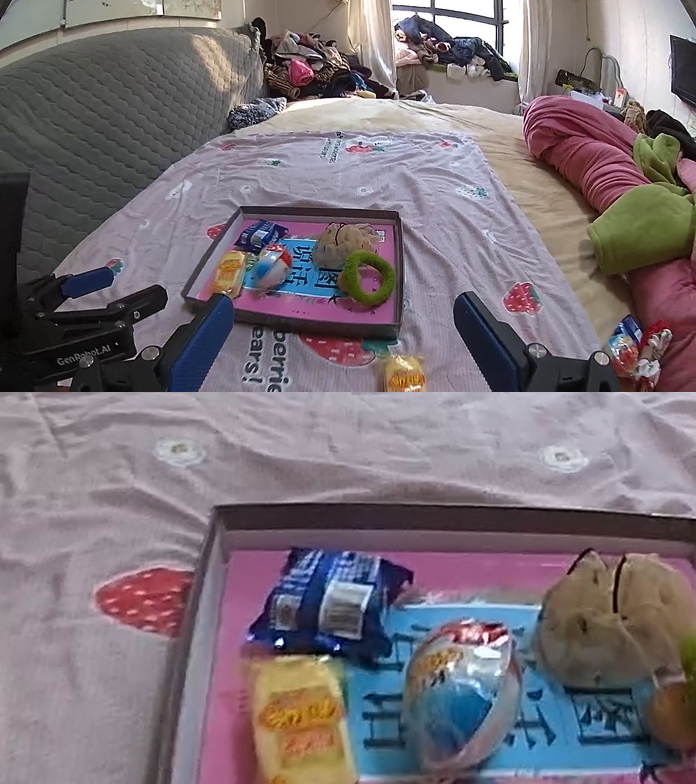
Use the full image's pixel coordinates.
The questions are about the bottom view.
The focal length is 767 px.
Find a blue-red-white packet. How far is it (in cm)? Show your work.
Pixel: (462, 695)
Opposite edges: (455, 780), (466, 618)
Size in the image = √((466 - 455)² + (780 - 618)²) = 162 px
Real size ≈ 6.8 cm
Distance from the camera = focal length × real size / size in the image = 767 × 6.8 / 162 = 32.2 cm
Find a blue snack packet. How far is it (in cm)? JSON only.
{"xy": [330, 601], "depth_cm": 37.4}
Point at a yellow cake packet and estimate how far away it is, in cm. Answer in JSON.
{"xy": [305, 744], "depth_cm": 31.0}
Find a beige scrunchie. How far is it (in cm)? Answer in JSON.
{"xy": [608, 614], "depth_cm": 36.2}
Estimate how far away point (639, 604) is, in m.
0.359
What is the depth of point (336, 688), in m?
0.333
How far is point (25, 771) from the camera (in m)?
0.318
